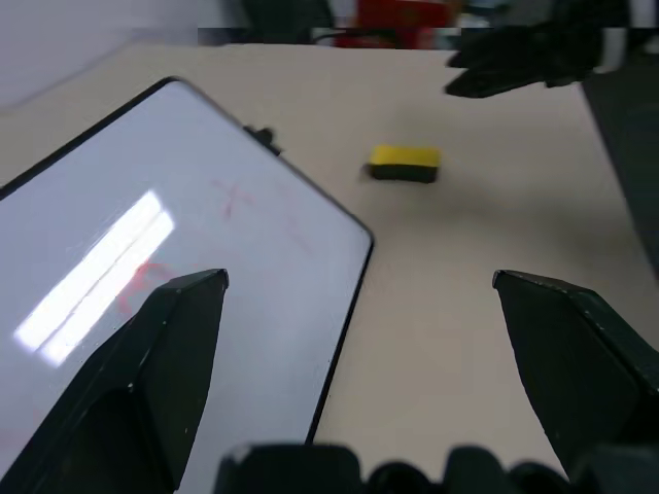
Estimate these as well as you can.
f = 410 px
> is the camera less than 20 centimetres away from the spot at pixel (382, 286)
no
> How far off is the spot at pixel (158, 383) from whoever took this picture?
I'd estimate 6.4 centimetres.
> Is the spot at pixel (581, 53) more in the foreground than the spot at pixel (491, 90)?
yes
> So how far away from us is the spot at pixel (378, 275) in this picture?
It's about 32.6 centimetres away.
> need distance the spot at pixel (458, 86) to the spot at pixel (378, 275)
roughly 16.7 centimetres
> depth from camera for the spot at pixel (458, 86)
The camera is 32.9 centimetres from the spot at pixel (458, 86).
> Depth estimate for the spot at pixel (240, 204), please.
28.7 centimetres or so.
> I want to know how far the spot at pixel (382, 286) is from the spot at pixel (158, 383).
Somewhere around 26.4 centimetres.
